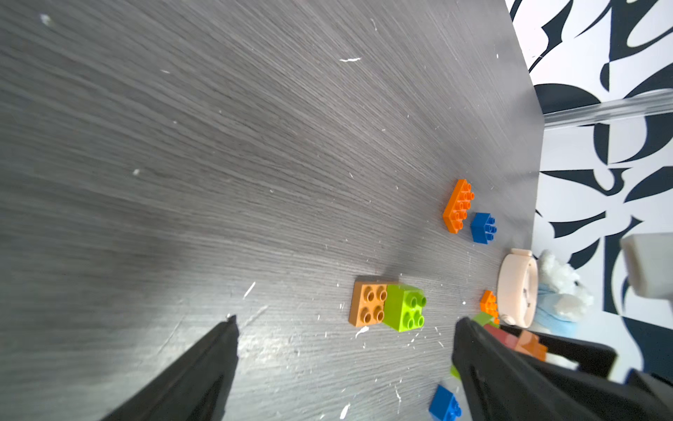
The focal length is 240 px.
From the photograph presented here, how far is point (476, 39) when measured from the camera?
351 millimetres

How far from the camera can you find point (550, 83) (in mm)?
620

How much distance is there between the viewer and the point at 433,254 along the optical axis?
0.286 m

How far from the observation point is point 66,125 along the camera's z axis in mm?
93

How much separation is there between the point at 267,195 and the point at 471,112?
1.086 feet

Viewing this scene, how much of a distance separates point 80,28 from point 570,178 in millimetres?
945

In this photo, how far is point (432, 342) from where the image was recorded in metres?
0.289

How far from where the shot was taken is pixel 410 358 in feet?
0.846

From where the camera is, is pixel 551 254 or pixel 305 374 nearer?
pixel 305 374

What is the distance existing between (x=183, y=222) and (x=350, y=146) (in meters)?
0.126

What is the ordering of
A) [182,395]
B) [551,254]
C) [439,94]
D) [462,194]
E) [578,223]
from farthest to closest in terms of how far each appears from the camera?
1. [578,223]
2. [551,254]
3. [462,194]
4. [439,94]
5. [182,395]

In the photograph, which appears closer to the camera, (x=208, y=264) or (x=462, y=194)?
(x=208, y=264)

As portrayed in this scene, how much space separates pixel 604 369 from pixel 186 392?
0.236m

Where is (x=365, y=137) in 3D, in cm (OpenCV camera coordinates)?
(2.1, -5.3, 20.3)

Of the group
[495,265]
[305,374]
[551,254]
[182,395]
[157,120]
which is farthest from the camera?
[551,254]

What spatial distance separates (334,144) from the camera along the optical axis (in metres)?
0.181

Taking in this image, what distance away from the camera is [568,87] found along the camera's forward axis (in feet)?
2.032

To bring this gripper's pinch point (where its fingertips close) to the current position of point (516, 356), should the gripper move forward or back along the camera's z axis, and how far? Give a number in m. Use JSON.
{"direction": "back", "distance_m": 0.026}

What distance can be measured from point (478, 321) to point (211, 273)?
0.184m

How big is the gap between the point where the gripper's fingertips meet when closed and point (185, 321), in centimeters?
8.5

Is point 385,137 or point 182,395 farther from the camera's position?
point 385,137

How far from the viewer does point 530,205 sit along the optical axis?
1.990 ft

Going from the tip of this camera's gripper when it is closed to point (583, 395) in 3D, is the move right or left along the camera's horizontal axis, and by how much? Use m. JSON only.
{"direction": "right", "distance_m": 0.103}

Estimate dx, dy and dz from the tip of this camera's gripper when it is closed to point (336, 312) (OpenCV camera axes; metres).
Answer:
(-0.004, 0.031, 0.092)

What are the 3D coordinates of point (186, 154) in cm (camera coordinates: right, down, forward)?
(-7.9, -2.3, 12.0)

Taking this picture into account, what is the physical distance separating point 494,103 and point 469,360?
1.463ft

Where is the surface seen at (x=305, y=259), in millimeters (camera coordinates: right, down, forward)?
(-26, 38, 167)
